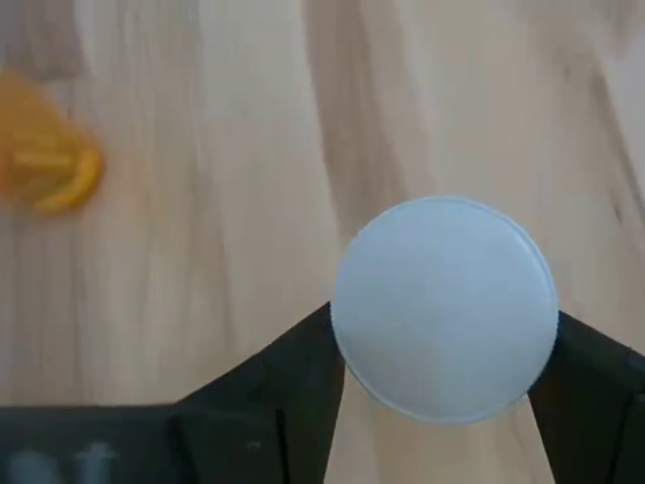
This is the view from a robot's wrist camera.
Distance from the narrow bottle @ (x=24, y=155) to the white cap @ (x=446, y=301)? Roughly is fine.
6 inches

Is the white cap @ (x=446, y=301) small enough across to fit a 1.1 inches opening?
no

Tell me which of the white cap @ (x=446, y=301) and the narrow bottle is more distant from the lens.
the narrow bottle

